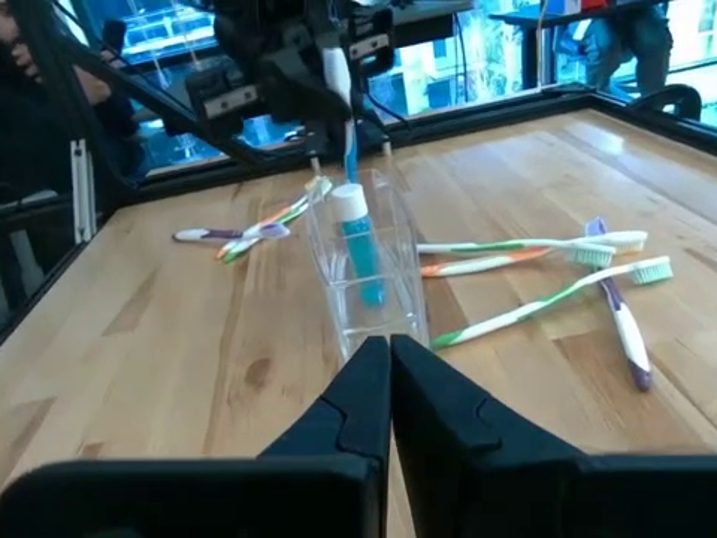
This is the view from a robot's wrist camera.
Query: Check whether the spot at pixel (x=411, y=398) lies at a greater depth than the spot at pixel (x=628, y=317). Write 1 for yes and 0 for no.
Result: 0
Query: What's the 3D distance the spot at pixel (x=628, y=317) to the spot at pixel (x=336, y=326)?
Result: 19.5 cm
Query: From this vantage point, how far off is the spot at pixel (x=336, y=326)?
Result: 36.5 cm
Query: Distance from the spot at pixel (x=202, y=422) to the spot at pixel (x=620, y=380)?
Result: 25.3 cm
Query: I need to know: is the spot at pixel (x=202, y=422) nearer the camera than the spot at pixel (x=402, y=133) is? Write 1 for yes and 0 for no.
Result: 1
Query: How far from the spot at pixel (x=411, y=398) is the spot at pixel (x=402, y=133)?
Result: 69.0 cm
